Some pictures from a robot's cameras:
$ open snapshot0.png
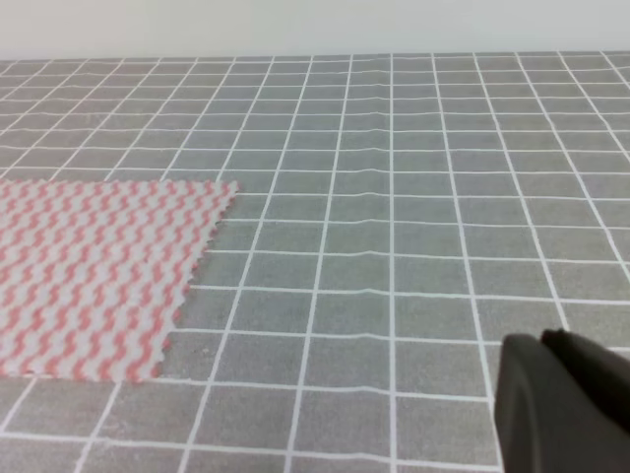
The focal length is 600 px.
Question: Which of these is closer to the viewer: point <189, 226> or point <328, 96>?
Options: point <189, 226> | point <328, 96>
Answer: point <189, 226>

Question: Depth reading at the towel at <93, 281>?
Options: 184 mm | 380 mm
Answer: 380 mm

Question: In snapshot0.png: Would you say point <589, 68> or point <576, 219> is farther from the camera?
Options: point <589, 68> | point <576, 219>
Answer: point <589, 68>

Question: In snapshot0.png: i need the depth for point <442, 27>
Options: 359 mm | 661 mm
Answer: 661 mm

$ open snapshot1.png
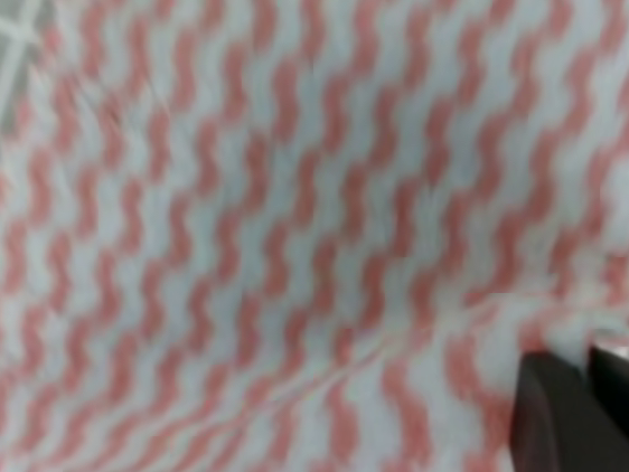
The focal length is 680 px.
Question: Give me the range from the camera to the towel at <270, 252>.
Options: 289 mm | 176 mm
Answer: 176 mm

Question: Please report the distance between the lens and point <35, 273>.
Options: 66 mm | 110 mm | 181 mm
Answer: 181 mm

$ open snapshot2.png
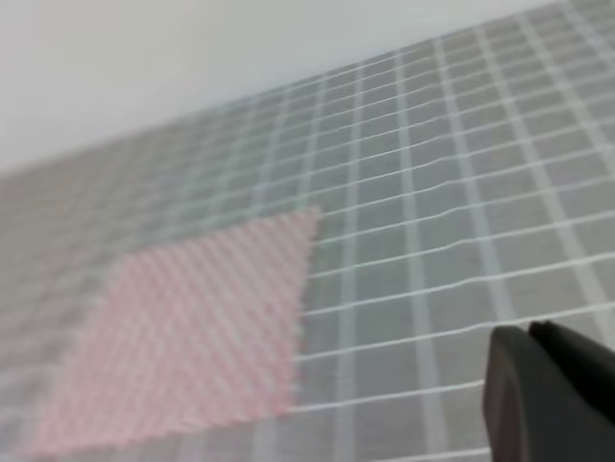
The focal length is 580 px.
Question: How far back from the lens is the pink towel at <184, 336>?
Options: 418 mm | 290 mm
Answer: 418 mm

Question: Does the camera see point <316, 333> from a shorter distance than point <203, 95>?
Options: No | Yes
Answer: Yes

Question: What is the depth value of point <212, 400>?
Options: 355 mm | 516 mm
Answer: 355 mm

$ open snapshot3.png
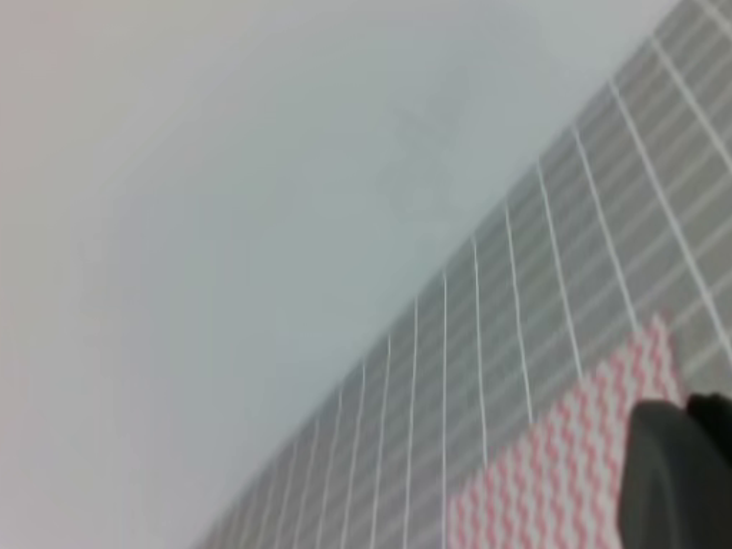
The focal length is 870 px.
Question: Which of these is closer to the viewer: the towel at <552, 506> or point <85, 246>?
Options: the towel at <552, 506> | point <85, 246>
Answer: the towel at <552, 506>

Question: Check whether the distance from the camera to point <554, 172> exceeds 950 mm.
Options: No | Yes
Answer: No

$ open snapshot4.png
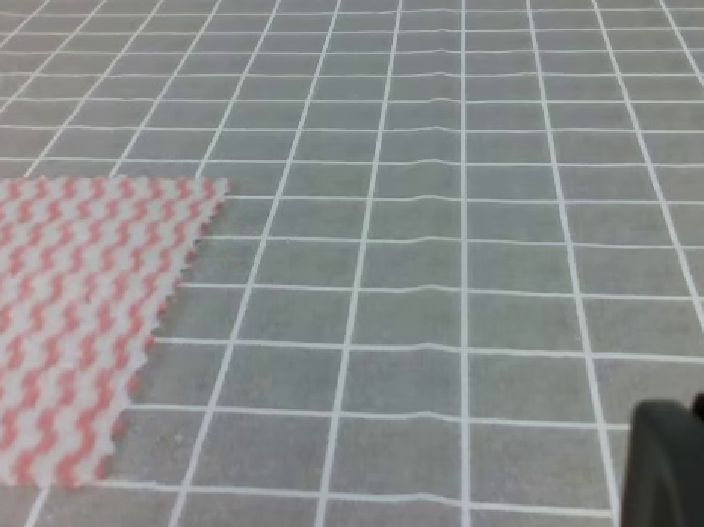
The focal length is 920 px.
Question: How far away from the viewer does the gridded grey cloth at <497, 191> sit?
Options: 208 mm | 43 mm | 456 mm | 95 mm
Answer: 456 mm

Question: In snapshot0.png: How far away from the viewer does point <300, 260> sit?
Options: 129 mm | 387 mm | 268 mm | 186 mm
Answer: 387 mm

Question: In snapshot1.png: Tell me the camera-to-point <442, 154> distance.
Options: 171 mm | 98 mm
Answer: 171 mm

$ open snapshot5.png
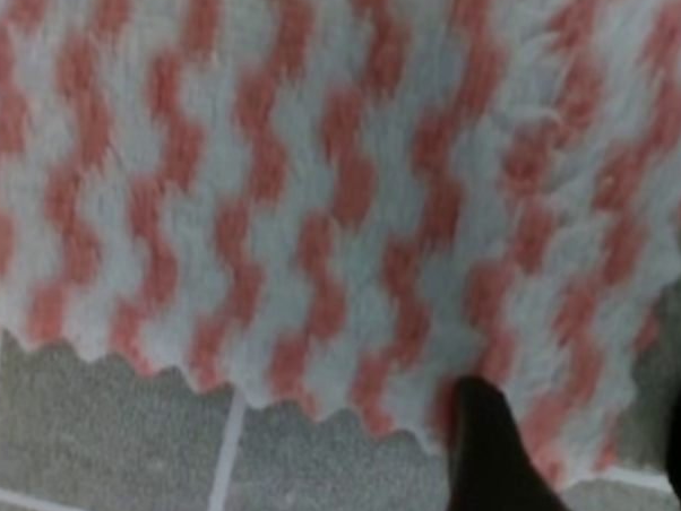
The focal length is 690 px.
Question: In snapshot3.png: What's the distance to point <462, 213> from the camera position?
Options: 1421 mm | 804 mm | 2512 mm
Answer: 804 mm

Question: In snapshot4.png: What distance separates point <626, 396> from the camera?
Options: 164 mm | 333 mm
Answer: 333 mm

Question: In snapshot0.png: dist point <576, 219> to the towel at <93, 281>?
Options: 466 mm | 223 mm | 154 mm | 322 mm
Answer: 322 mm

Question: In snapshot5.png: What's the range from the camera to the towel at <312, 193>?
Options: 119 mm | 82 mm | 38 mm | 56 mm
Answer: 119 mm

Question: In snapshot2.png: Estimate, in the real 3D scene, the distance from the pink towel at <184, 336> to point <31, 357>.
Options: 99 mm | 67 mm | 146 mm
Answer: 146 mm

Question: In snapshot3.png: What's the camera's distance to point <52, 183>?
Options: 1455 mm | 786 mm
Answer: 786 mm

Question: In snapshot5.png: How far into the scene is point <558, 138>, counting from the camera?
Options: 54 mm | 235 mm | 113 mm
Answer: 113 mm

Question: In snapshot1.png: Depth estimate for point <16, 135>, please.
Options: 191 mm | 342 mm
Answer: 191 mm

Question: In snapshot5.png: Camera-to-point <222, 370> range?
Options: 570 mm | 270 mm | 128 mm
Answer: 128 mm

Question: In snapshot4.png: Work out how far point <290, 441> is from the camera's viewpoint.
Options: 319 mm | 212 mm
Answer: 319 mm

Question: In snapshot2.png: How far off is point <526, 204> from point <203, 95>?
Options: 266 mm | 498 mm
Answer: 498 mm

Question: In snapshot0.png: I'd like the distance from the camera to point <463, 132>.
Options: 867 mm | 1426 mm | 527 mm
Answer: 527 mm

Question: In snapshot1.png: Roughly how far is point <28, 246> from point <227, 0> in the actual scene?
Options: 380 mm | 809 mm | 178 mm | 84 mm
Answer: 84 mm

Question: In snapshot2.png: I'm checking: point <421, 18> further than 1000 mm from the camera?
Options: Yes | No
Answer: No

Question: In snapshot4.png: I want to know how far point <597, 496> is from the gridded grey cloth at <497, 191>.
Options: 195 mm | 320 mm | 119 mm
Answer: 195 mm

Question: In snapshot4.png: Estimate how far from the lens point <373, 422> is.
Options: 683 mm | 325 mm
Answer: 325 mm

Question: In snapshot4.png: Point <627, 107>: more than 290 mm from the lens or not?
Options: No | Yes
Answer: Yes

